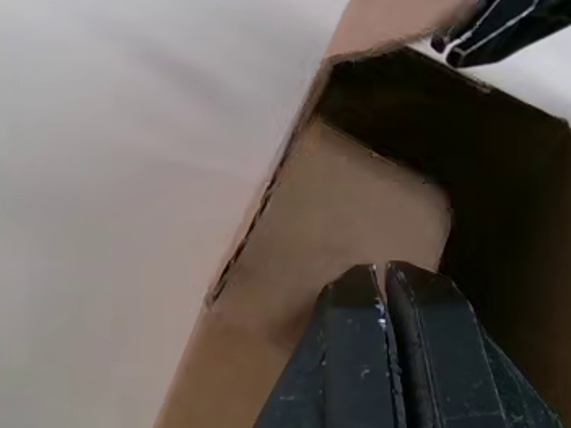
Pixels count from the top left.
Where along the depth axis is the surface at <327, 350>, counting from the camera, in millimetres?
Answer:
69 mm
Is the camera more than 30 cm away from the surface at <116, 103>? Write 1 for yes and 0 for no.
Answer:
0
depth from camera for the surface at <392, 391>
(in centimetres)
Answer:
6.4 cm
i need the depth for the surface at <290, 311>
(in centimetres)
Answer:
10.8 cm
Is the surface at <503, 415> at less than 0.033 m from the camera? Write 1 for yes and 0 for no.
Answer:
0
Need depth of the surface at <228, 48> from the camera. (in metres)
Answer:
0.248 m
